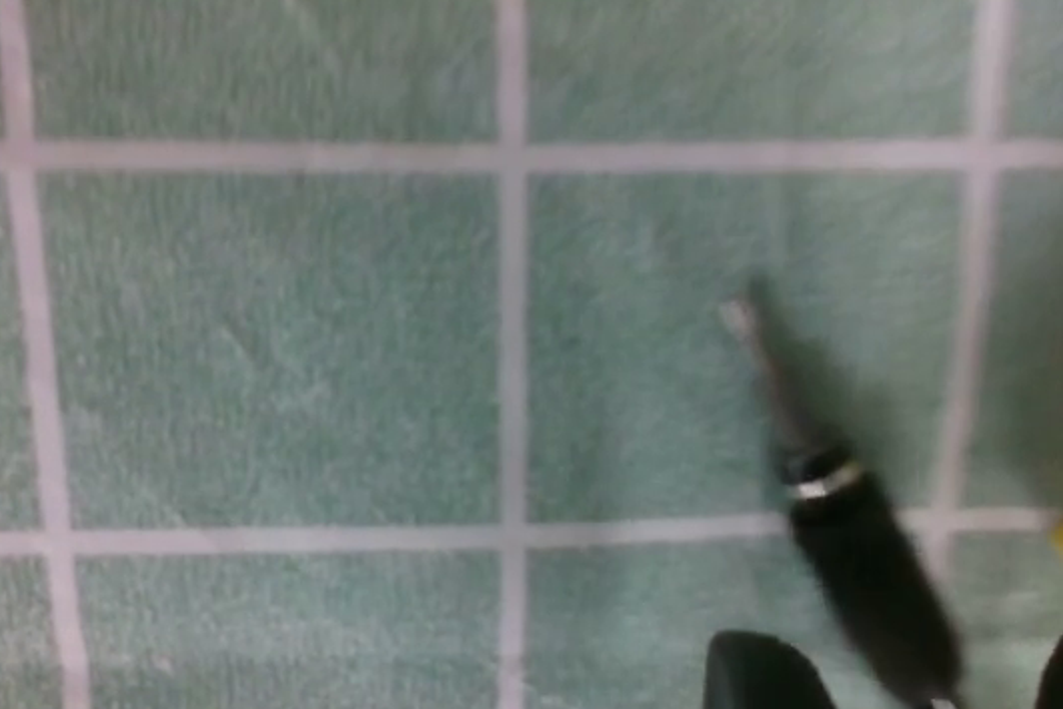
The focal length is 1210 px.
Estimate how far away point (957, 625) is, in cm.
13.9
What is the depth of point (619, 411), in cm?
13.3
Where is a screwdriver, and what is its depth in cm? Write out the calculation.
Position in the image: (845, 529)
Opposite edges: (852, 640), (938, 596)
Size in pixels = √((938 - 852)² + (640 - 596)²) = 97 px
True size ≈ 1.0 cm
Depth = focal length · true size / size in pixels = 1210 · 1.0 / 97 = 12.5 cm
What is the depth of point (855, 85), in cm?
12.7
